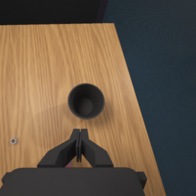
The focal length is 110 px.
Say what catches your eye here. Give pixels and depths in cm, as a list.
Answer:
- nut (12, 140): 24.3 cm
- cup (86, 101): 30.7 cm

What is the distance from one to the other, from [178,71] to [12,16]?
2.025 meters

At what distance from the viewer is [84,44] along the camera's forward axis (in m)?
0.359

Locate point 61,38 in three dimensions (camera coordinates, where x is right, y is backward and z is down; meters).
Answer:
(-0.121, -0.347, -0.196)

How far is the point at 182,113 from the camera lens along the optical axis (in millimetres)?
1525

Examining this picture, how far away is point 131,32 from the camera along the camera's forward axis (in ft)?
5.627

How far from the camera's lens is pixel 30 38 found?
324mm

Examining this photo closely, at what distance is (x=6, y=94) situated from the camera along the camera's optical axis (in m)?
0.269

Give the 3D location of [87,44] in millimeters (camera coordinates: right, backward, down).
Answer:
(-35, -363, -182)

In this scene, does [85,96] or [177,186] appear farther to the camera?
[177,186]

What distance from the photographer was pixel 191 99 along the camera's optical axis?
1622 mm

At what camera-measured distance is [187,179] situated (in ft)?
4.290

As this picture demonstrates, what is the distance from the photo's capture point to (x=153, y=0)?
2.031 meters

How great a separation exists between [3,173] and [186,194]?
5.969 ft

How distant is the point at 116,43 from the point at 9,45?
0.342 metres

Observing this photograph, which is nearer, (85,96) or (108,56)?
(85,96)

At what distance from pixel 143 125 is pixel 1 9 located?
74.8 cm
